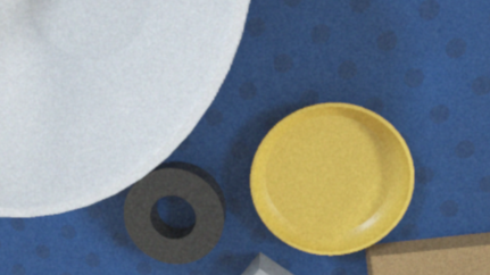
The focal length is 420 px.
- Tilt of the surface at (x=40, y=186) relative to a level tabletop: 81 degrees
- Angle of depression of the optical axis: 78 degrees
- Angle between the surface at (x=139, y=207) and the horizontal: 0 degrees
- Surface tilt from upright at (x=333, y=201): 90 degrees
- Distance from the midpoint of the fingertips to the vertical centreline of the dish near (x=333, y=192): 2.9 in
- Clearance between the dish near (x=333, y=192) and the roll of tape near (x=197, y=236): 0.8 in
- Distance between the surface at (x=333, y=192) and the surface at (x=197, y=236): 3.8 in
